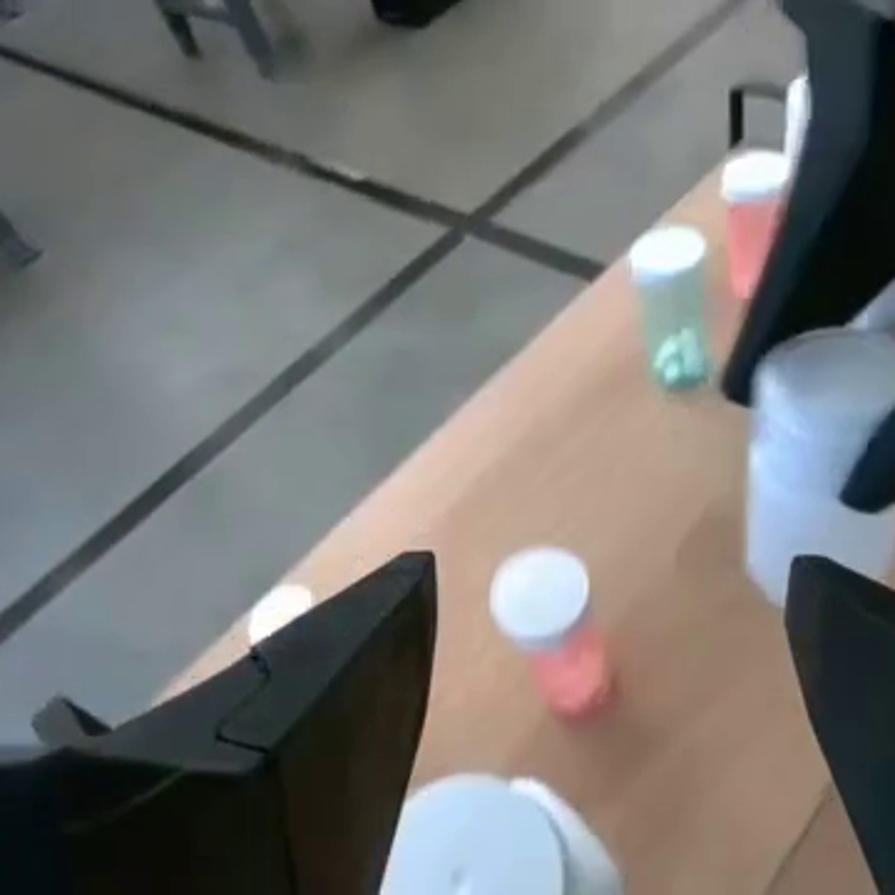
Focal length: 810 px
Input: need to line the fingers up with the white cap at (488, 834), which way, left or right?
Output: Left
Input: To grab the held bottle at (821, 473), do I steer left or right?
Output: Right
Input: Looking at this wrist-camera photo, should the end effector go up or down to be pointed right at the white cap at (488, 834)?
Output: Down
